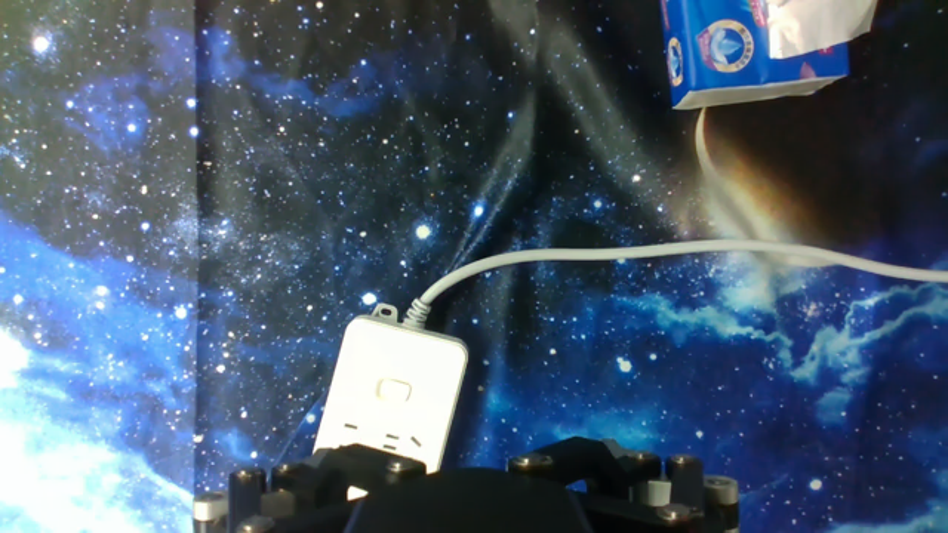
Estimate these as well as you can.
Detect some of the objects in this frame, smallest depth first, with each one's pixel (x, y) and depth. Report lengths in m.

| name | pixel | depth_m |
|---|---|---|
| blue tissue pack | [716, 51] | 0.379 |
| white power strip | [394, 388] | 0.392 |

